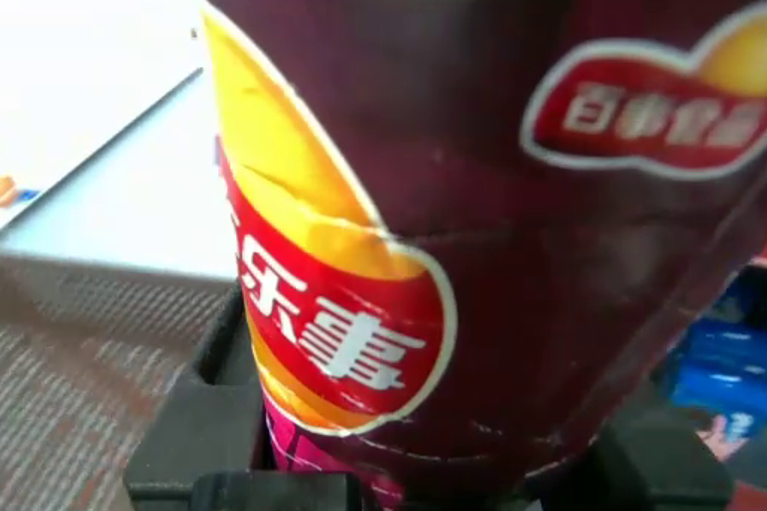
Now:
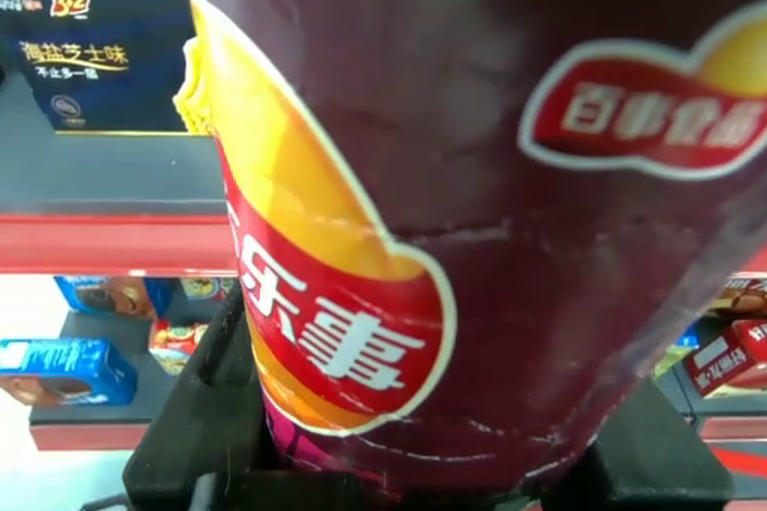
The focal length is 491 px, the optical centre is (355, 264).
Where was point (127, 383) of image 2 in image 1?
hidden
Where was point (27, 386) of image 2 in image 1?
hidden
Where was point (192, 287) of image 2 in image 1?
hidden
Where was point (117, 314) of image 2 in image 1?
hidden
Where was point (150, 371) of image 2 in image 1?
hidden
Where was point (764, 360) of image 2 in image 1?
out of view
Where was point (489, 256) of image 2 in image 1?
on the gripper
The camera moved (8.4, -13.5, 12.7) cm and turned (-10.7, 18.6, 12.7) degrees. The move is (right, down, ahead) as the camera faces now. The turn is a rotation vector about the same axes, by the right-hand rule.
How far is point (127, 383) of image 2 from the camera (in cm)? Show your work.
Match in image 1: hidden, so can't triangulate
Depth ~ 64.2 cm
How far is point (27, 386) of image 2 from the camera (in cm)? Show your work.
Match in image 1: hidden, so can't triangulate
Depth ~ 60.1 cm
